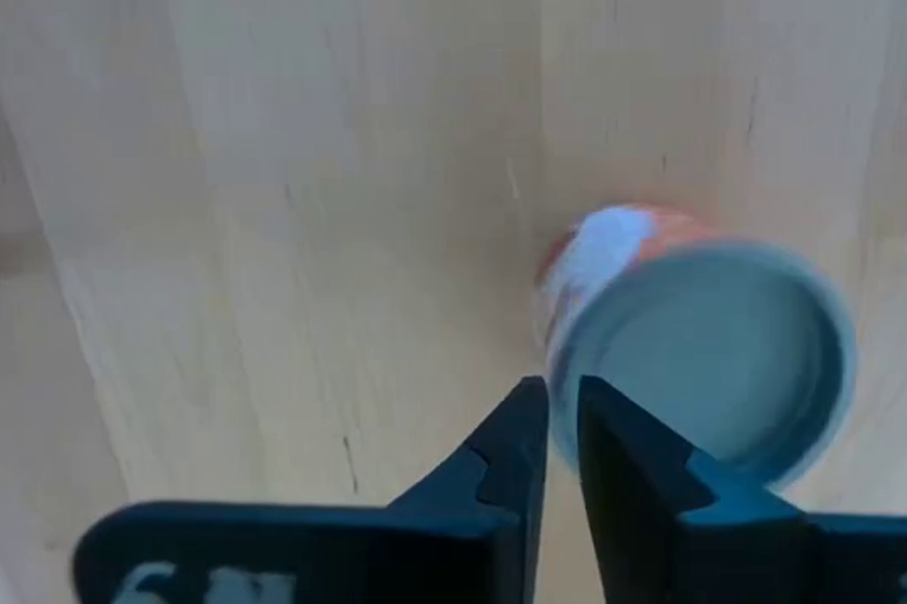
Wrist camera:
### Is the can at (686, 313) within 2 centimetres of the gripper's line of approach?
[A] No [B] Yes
A

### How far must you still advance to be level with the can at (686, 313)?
1.2 centimetres

